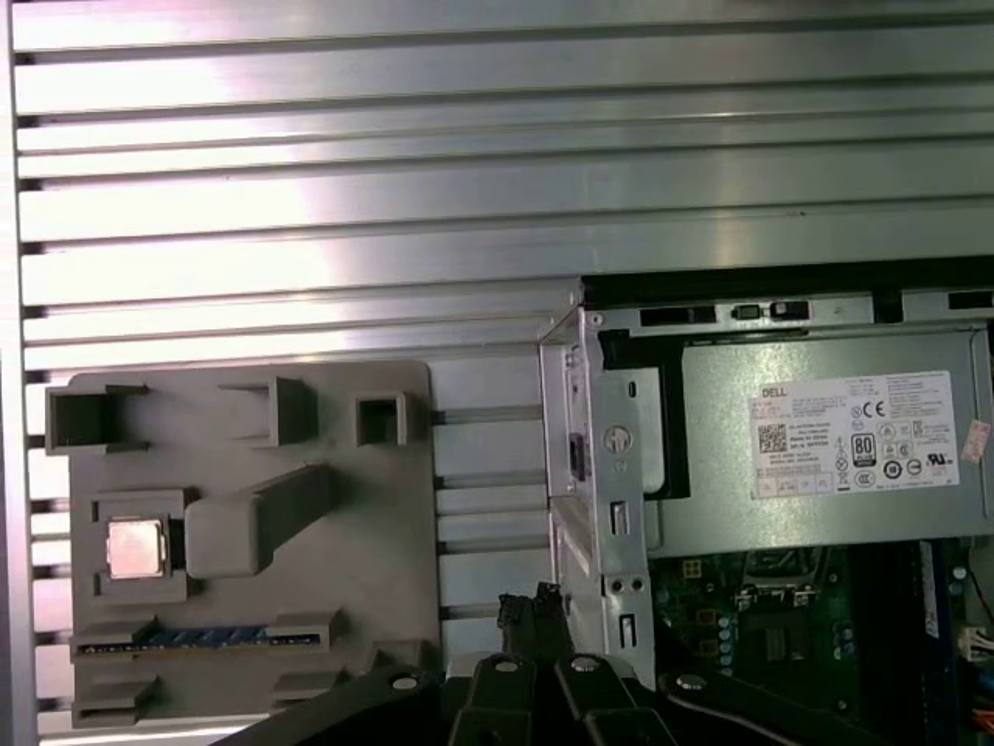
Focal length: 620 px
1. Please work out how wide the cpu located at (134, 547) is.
Best guess: 3.4 centimetres.
